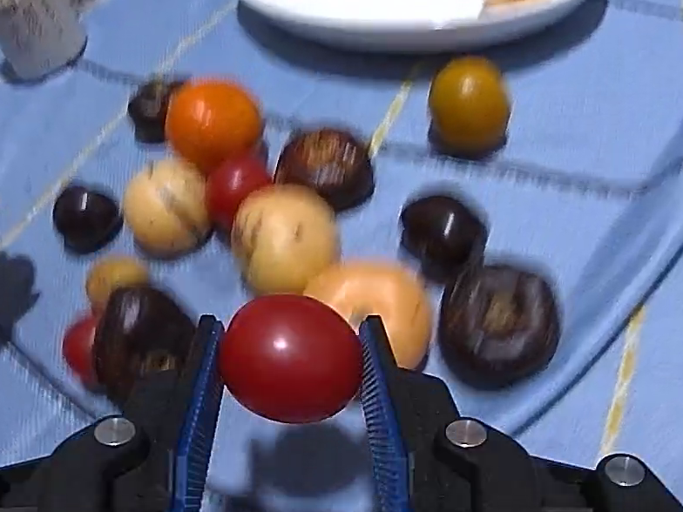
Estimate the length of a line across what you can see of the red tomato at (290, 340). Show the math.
Actual size ≈ 2.8 cm
Edge pixels: (290, 294), (290, 422)
Size in the image = 422 - 294 = 128 px
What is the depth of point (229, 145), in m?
0.230
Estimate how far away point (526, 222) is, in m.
0.199
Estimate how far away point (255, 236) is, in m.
0.182
